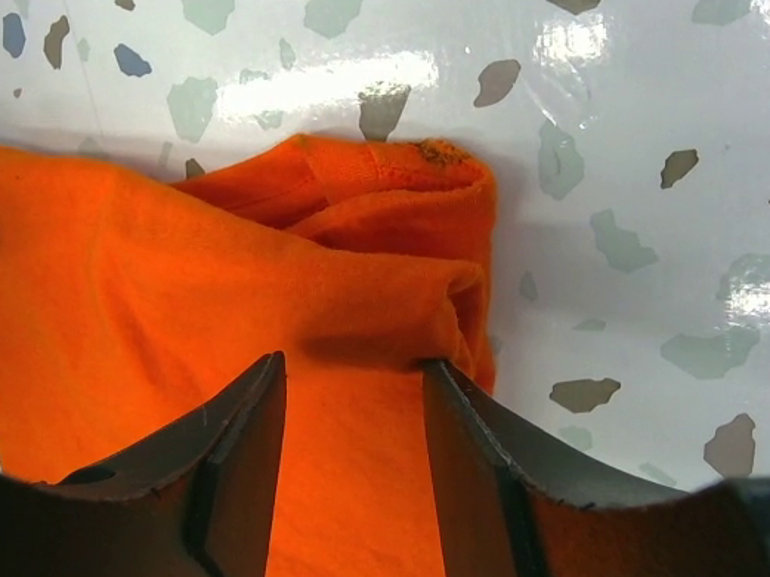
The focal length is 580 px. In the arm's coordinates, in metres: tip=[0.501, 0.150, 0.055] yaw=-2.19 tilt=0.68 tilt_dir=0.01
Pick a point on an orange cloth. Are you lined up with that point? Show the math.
Orange cloth: at (117, 292)
Going straight down, the gripper lands at: (355, 364)
Error right in the picture: about -0.090 m
Error up in the picture: about 0.005 m
Picture right, in the arm's axes = (cos(yaw), sin(yaw)) = (cos(-2.19), sin(-2.19)) = (-0.580, -0.814)
Picture up, in the arm's axes = (-sin(yaw), cos(yaw)) = (0.814, -0.580)
Move = error right * picture right + error up * picture up = -0.090 * (-0.580, -0.814) + 0.005 * (0.814, -0.580) = (0.056, 0.070) m
Target = tip + move = (0.501, 0.150) + (0.056, 0.070) = (0.557, 0.220) m
Distance to move = sqrt(0.056^2 + 0.070^2) = 0.090 m
Lined up (within 0.02 m)? 0.090 >= 0.02, so no
